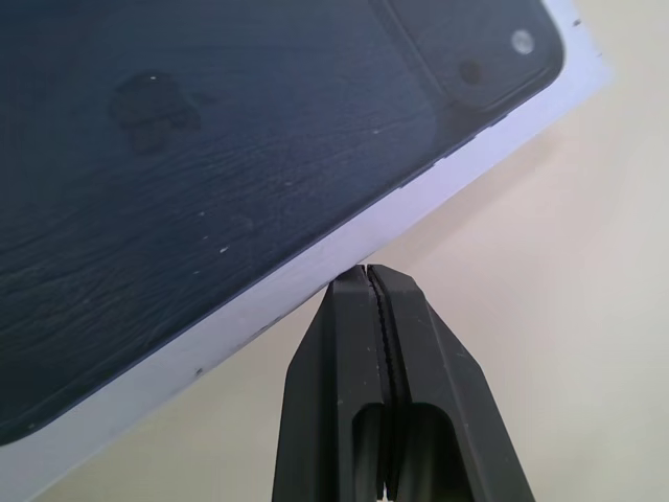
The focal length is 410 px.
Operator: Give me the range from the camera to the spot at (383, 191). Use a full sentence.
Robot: The z-distance from the camera to the spot at (383, 191) is 3.9 inches.
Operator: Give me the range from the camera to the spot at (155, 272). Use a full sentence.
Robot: The z-distance from the camera to the spot at (155, 272) is 3.3 inches.
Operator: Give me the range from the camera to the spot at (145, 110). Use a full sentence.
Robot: The z-distance from the camera to the spot at (145, 110) is 3.4 inches.
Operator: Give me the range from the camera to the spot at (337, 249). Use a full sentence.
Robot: The z-distance from the camera to the spot at (337, 249) is 3.7 inches.
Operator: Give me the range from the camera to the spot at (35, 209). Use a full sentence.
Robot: The z-distance from the camera to the spot at (35, 209) is 3.1 inches.
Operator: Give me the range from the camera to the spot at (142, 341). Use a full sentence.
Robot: The z-distance from the camera to the spot at (142, 341) is 3.2 inches.
